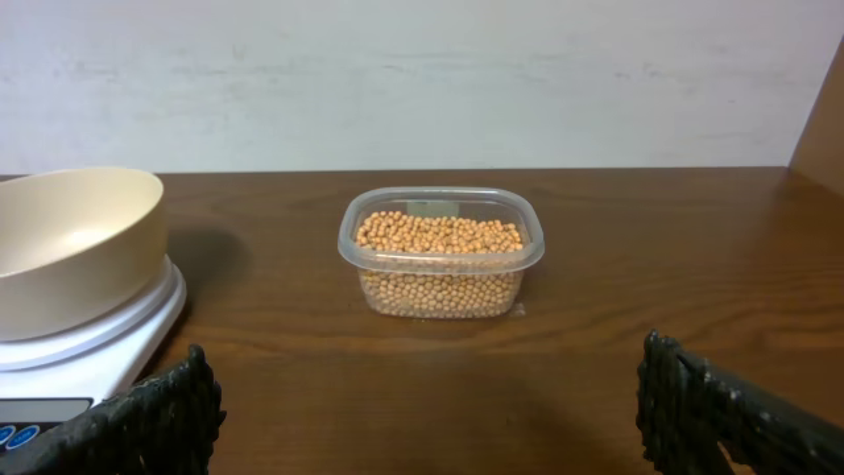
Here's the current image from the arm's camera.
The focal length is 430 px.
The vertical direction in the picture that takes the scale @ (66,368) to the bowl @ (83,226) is up.
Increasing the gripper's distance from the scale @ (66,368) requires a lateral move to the right.
